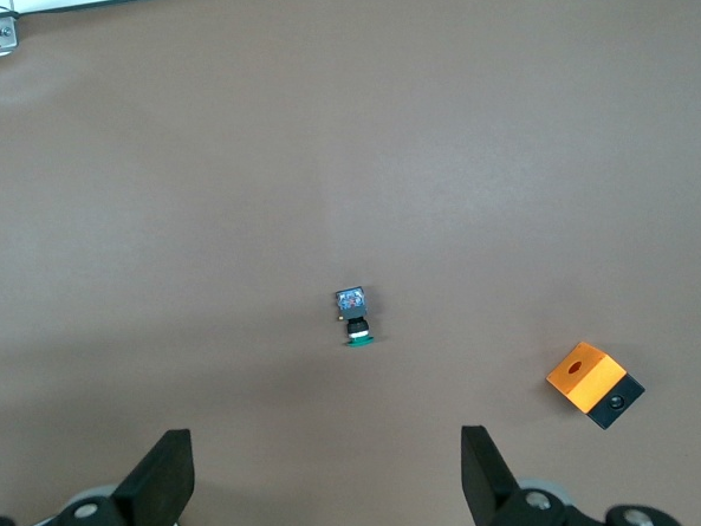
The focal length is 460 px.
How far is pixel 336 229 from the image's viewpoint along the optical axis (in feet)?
2.094

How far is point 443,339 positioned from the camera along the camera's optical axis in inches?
24.99

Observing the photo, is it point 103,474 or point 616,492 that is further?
point 103,474

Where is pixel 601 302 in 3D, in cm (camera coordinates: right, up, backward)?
(34.2, -5.3, -61.4)

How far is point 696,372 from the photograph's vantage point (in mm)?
609

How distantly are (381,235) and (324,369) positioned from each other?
20.6cm

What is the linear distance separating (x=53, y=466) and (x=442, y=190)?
2.332 ft

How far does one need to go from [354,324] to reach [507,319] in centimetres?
21.2

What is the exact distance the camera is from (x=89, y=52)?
0.652 metres

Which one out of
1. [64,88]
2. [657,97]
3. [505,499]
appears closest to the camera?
[505,499]

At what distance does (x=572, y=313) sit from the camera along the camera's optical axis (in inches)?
24.33

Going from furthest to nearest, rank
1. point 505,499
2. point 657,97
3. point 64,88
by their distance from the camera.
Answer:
point 64,88 > point 657,97 > point 505,499

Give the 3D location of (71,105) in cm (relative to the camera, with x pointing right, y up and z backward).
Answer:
(-40.0, 22.5, -65.9)

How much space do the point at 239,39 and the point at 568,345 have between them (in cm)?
61.9

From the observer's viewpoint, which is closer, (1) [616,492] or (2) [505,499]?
(2) [505,499]

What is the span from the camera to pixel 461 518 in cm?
64.7

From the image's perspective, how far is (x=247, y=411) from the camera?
2.176ft

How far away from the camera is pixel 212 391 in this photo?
666 mm

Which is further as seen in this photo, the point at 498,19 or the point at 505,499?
the point at 498,19

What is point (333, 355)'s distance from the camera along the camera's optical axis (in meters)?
0.648

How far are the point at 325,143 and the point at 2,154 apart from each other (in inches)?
18.72

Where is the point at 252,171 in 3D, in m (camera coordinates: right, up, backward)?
(-0.137, 0.127, -0.643)

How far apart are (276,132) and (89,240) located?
0.316m
